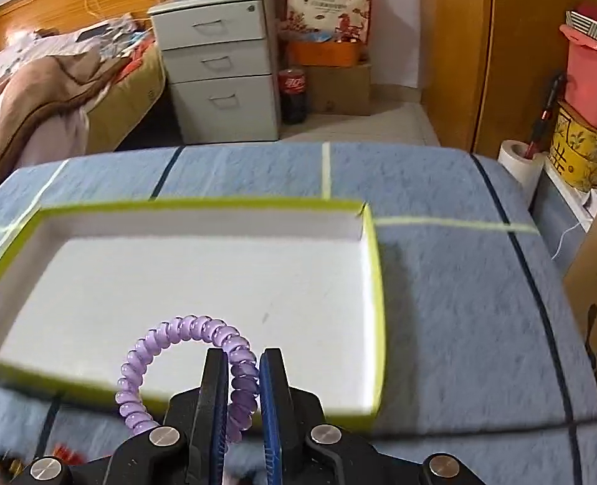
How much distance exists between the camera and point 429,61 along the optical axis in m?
1.35

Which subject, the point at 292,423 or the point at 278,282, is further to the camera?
the point at 278,282

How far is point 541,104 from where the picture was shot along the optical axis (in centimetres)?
83.2

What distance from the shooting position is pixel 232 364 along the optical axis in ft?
0.40

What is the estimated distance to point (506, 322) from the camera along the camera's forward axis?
0.721 feet

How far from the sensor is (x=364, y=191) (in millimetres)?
320

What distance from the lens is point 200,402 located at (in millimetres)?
85

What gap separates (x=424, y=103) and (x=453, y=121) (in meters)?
0.50

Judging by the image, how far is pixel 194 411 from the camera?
8.5 centimetres

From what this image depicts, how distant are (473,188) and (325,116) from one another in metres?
1.34

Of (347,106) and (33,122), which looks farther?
(347,106)

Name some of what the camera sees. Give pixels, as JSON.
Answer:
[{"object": "purple spiral hair tie", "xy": [180, 336]}]

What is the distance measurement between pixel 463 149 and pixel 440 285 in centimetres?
94.0

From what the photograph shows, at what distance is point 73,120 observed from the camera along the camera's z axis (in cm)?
81.7

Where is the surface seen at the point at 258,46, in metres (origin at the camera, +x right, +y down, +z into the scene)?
(-0.114, -0.659, 1.166)

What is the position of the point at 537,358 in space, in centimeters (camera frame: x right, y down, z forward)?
(15.2, 6.8, 19.8)

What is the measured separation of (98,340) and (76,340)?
17 mm

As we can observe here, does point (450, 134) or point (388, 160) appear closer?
point (388, 160)
